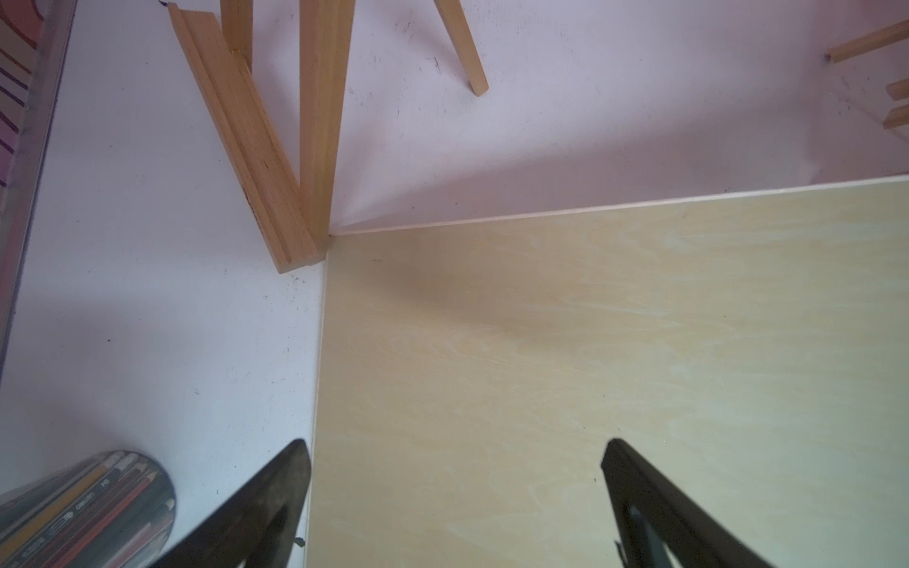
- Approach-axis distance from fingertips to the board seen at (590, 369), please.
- 7.7 centimeters
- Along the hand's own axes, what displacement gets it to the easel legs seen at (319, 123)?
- 6.5 centimeters left, 8.2 centimeters up and 10.4 centimeters forward
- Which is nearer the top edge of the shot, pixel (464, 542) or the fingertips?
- the fingertips
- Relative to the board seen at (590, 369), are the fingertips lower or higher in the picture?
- lower
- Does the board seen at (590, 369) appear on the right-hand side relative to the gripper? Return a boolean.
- true
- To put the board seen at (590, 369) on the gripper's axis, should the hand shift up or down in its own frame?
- down
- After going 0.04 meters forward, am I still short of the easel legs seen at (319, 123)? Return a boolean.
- true
